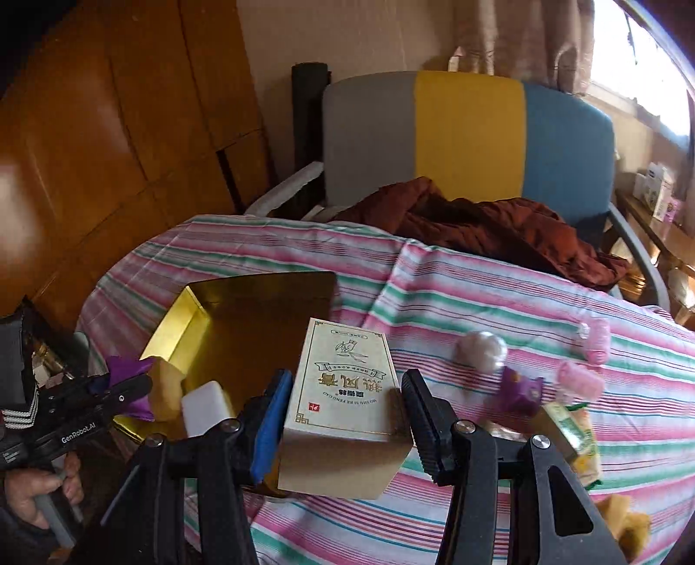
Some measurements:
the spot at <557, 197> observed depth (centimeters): 63.5
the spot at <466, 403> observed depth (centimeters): 25.5
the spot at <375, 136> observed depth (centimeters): 82.7
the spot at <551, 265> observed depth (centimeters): 39.2
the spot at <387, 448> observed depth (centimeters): 8.8
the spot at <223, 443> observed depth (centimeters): 6.4
